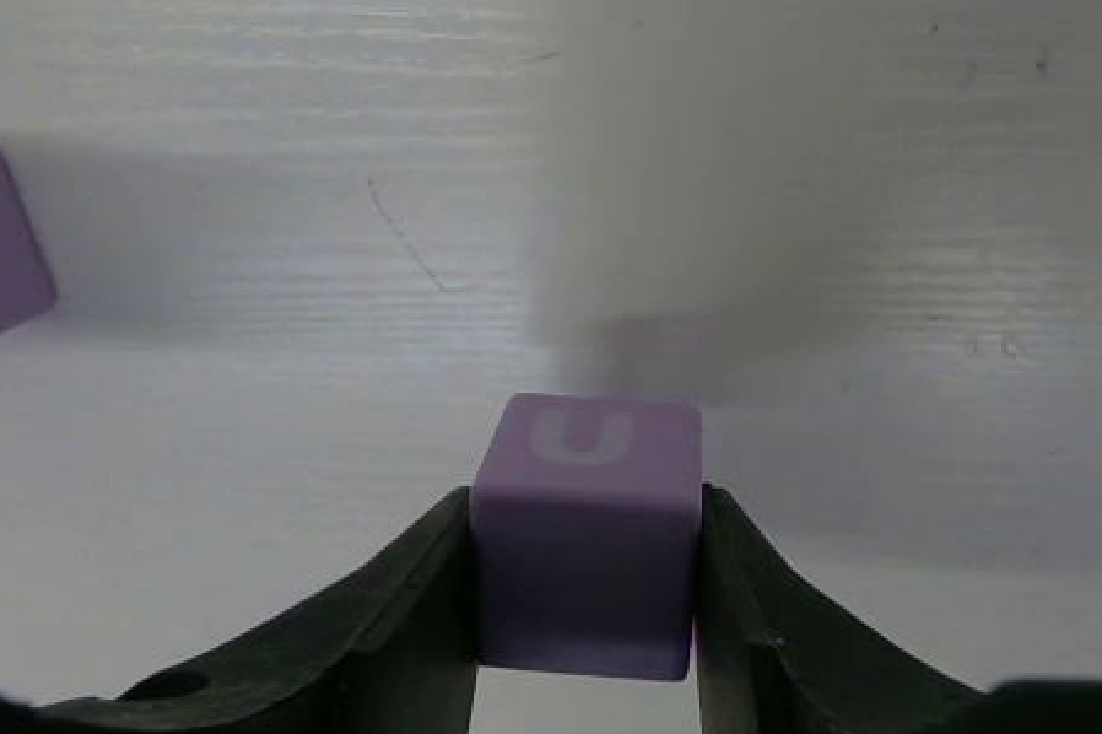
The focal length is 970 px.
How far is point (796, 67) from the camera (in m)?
0.141
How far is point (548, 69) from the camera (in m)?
0.144
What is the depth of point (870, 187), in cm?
15.0
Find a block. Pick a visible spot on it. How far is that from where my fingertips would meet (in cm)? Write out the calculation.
Where the fingertips would meet: at (587, 509), depth ≈ 14.9 cm
Block: at (590, 479), depth ≈ 12.8 cm
Forward = object depth - fingertip depth = 12.8 - 14.9 = -2.1 cm
Right of the fingertips ≈ 0.1 cm
Down from the fingertips ≈ -0.7 cm
Total distance = √(forward² + right² + down²) = √((-2.1)² + 0.1² + (-0.7)²) = 2.2 cm
